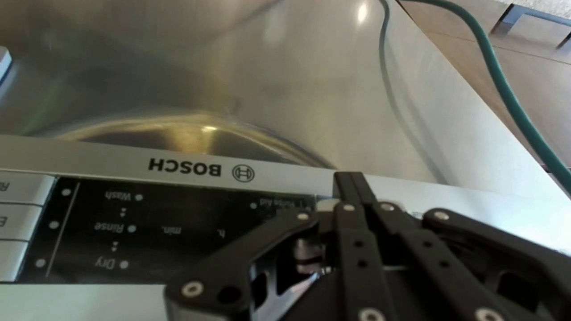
(1) In three-dimensional space, how far apart are the dark display near (187, 232) and the surface at (33, 84)? (Unit: inches)
Solution: 5.8
(2) How much greater is the camera distance to the dark display near (187, 232) than to the surface at (342, 237)? (Unit: inches)
Solution: 1.7
(3) Give me the range from the camera to the surface at (129, 104). (Unit: inches)
Solution: 8.4
(4) Tell me the distance from the viewpoint to the surface at (33, 84). (Unit: inches)
Solution: 7.9
(5) What is the distance between the camera and the surface at (529, 206)? (Unit: inches)
Solution: 8.9
